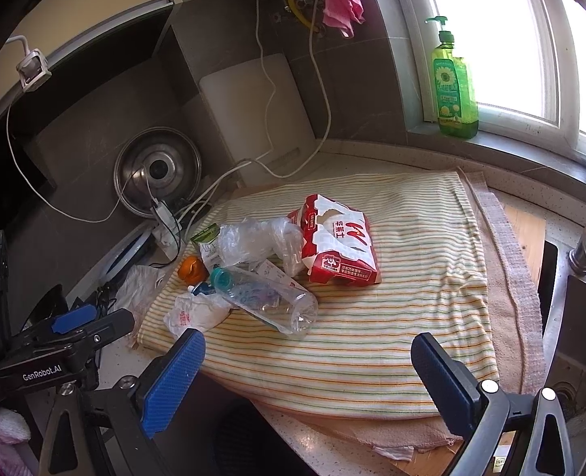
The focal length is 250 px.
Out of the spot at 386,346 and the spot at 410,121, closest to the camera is the spot at 386,346.
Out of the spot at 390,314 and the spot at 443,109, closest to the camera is the spot at 390,314.
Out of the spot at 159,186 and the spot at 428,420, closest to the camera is the spot at 428,420.
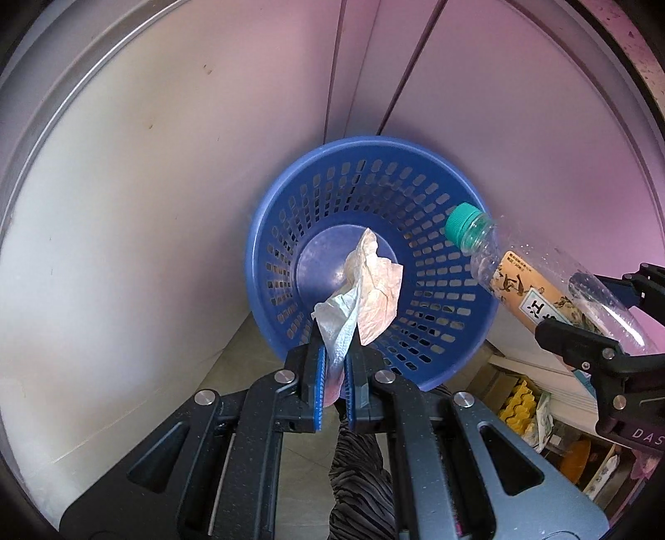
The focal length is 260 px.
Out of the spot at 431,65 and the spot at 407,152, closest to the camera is the spot at 431,65.
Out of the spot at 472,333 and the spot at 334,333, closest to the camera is the spot at 334,333.
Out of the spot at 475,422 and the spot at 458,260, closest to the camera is the spot at 475,422.
